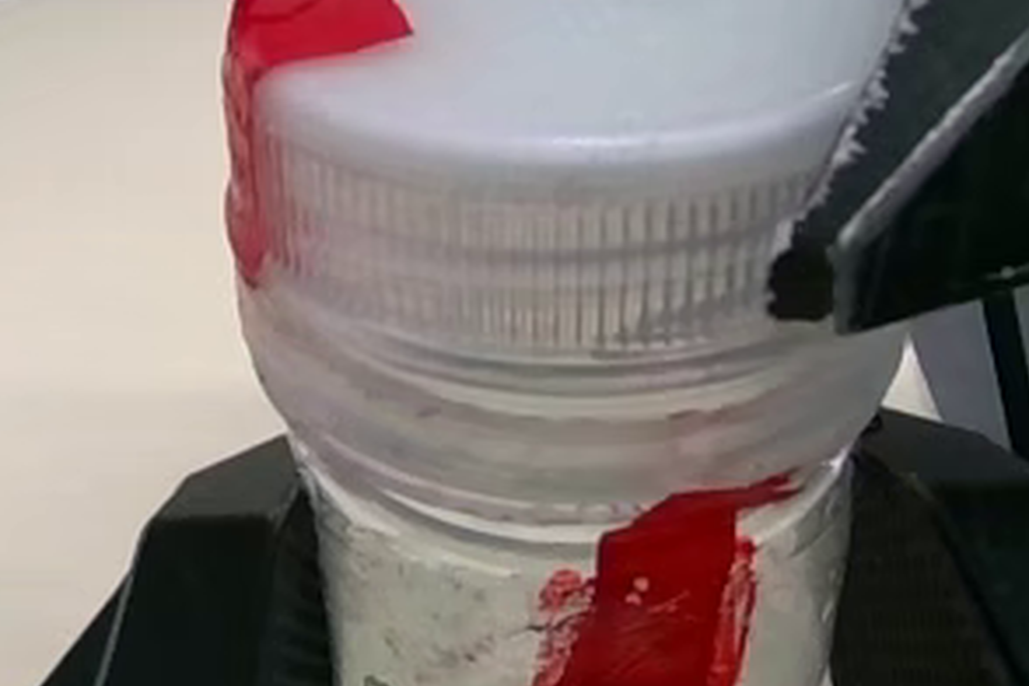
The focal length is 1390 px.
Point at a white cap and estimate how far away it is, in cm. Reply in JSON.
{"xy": [575, 166], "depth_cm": 6.0}
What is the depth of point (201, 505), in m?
0.081
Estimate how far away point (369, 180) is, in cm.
6.4
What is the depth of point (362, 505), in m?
0.075
